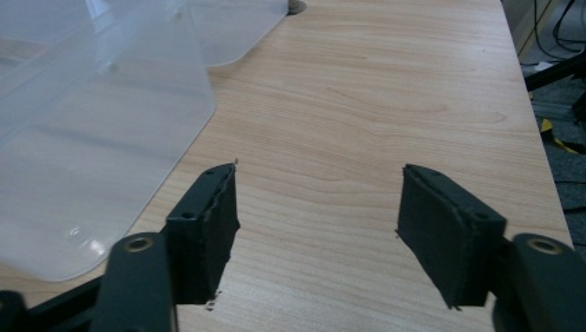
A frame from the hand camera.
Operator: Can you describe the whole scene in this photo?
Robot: Two dark gripper fingers reach in over a light wood-grain tabletop. A translucent plastic object with rounded corners covers the left side. Dark cables and the floor are visible past the table's edge at the upper right.
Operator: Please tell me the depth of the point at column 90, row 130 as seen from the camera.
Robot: 5.9 inches.
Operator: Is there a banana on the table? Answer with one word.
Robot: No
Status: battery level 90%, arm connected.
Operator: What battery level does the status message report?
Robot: 90%
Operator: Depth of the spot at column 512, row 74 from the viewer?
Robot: 10.5 inches.
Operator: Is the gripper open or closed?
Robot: The gripper is open.
